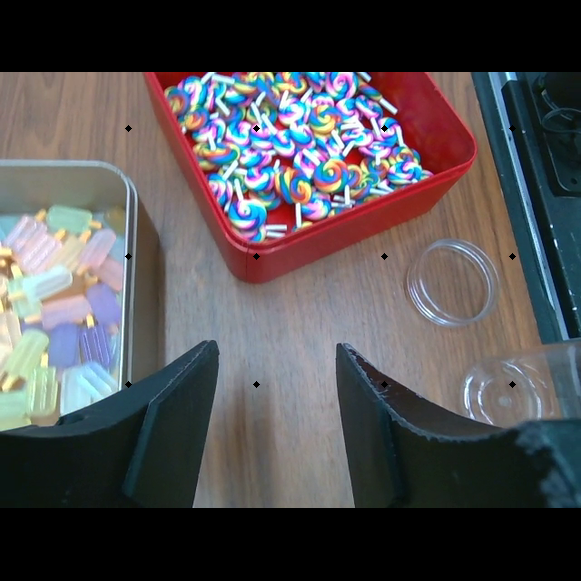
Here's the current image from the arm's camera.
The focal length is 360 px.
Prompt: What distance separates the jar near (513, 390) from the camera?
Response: 25.1 centimeters

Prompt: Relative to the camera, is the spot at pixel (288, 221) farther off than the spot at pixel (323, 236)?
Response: yes

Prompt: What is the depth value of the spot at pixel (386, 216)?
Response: 24.5 centimeters

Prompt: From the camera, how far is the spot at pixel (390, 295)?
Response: 26.1 centimeters

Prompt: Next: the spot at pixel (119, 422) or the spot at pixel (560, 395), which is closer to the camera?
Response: the spot at pixel (119, 422)

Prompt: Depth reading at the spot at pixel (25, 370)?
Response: 20.4 centimeters

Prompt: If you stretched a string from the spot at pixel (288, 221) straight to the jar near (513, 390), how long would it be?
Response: 20.3 centimeters

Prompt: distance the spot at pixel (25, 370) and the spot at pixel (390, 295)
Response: 23.9 centimeters

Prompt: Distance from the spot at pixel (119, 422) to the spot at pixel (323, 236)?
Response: 16.8 centimeters

